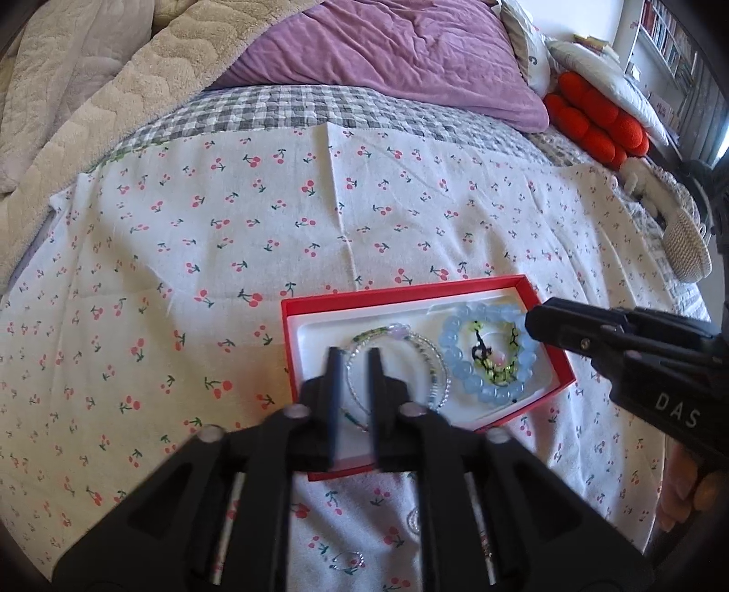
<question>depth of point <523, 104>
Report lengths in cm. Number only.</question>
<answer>46.5</answer>
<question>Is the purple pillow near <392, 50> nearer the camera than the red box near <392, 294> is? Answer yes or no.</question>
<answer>no</answer>
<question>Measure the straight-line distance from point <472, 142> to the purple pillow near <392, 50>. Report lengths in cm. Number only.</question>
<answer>26.7</answer>
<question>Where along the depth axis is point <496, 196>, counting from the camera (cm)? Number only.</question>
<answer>31.0</answer>
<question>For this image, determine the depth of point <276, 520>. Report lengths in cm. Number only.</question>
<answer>4.0</answer>
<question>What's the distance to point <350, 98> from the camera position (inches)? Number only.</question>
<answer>13.6</answer>
